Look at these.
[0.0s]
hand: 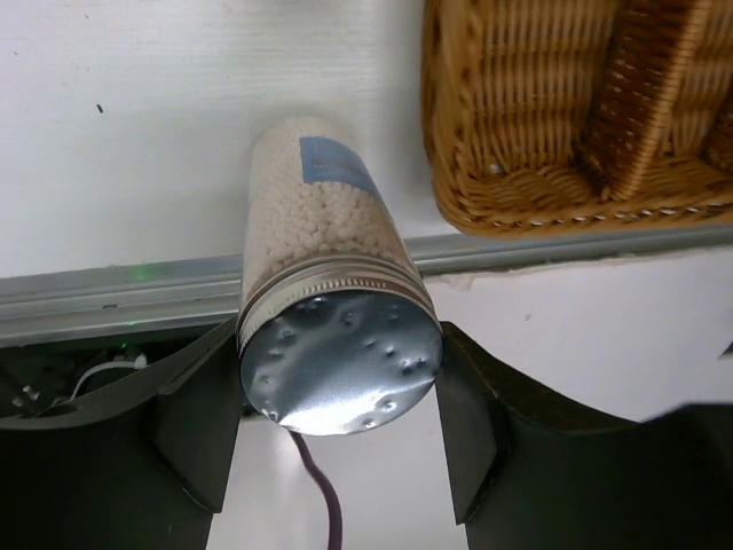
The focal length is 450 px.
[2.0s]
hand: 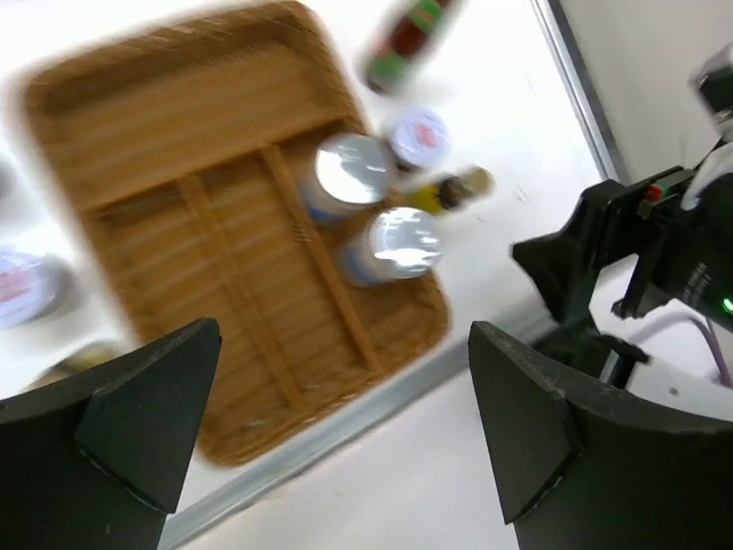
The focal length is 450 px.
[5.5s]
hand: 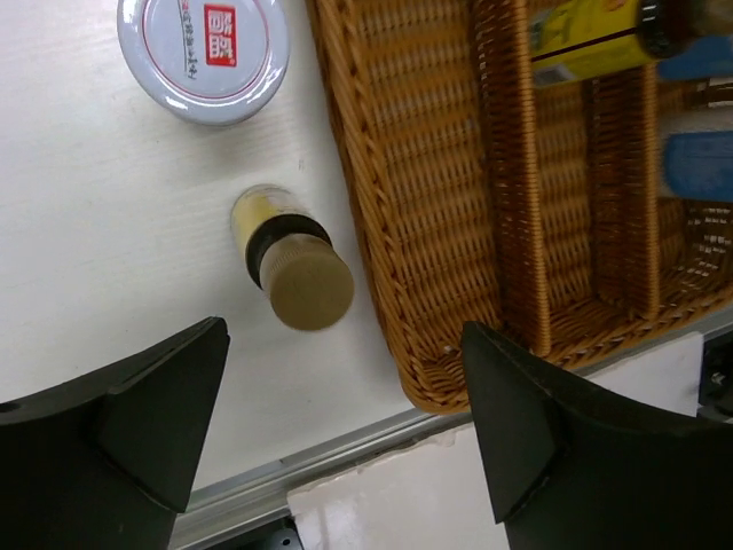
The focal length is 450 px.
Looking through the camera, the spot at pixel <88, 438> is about eight centimetres away.
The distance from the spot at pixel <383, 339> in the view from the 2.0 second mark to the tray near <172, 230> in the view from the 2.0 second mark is twenty-six centimetres.
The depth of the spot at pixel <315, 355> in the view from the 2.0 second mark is fifty centimetres.
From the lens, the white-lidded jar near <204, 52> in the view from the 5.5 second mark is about seventeen centimetres away.
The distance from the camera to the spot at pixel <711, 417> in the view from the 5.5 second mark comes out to forty-six centimetres.
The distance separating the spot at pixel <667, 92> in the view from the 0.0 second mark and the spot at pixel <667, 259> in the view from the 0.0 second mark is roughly nineteen centimetres.
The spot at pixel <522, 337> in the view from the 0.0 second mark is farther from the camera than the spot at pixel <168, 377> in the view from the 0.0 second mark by twenty-seven centimetres.
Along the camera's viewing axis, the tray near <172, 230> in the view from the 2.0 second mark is forty-six centimetres out.
